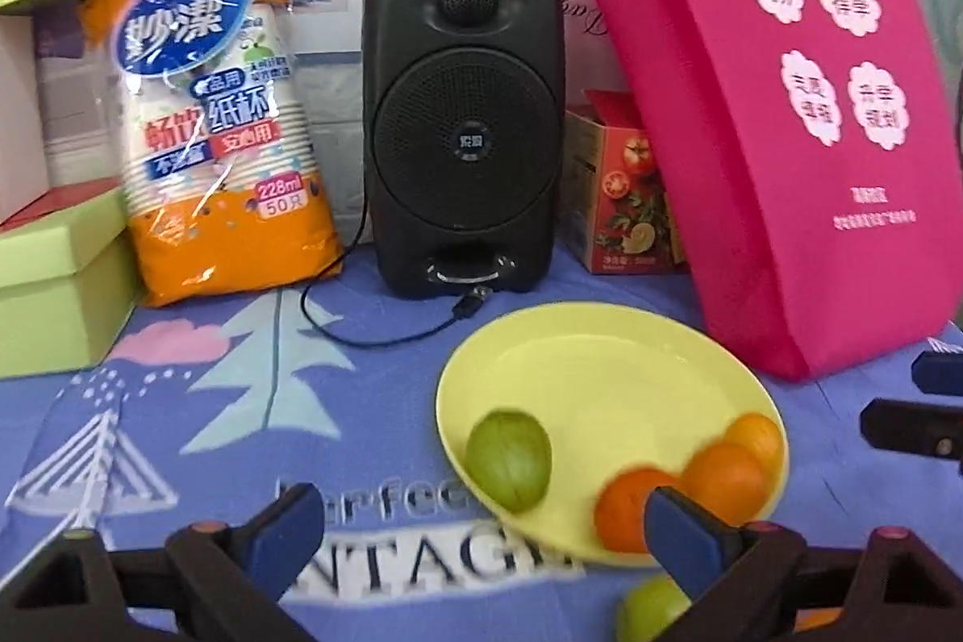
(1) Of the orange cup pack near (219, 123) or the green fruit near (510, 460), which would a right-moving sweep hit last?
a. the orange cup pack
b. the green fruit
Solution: b.
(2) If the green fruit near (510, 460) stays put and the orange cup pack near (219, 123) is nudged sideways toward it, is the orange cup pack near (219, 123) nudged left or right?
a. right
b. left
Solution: a.
